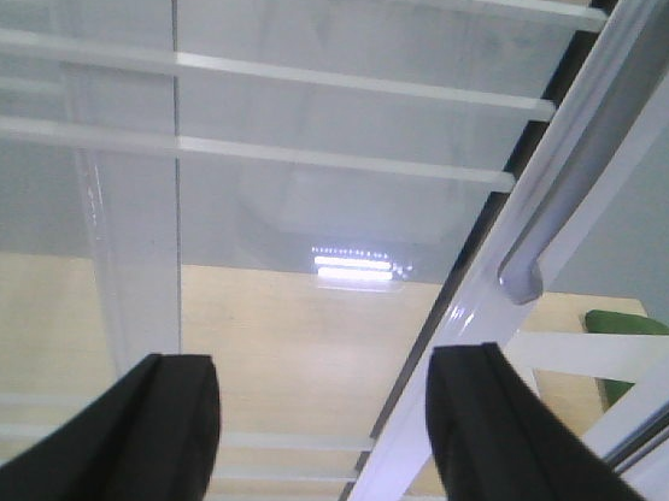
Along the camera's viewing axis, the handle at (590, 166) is 43.8 centimeters out.
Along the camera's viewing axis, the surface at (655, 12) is 36.1 centimeters out.
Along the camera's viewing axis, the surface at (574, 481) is 8.0 centimeters out.
